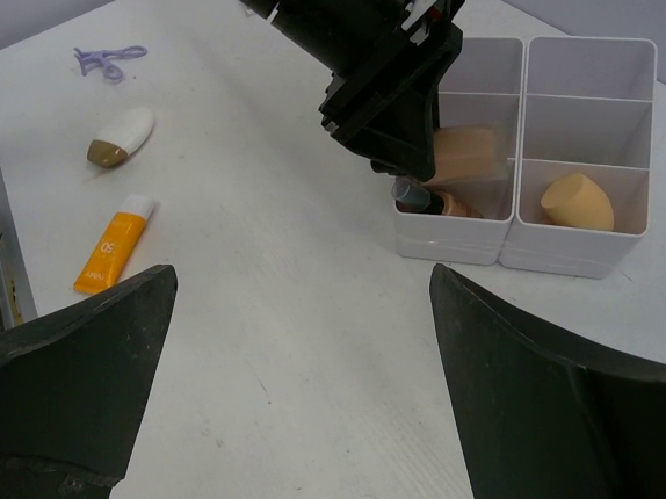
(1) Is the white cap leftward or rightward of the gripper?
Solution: left
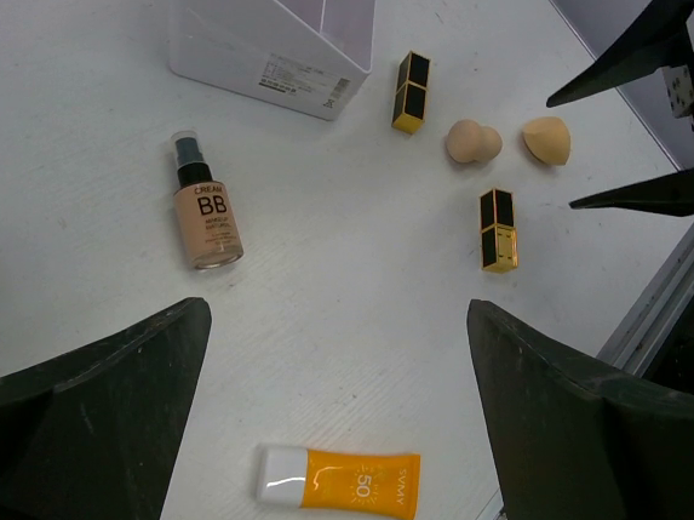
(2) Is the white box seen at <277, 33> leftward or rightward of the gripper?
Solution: left
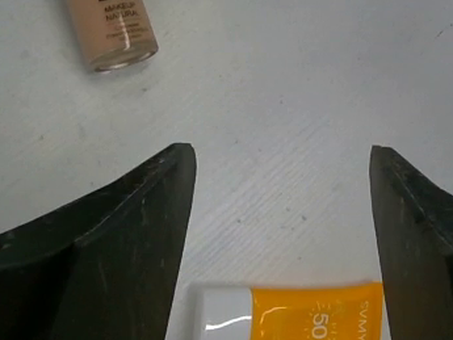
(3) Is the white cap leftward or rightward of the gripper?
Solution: left
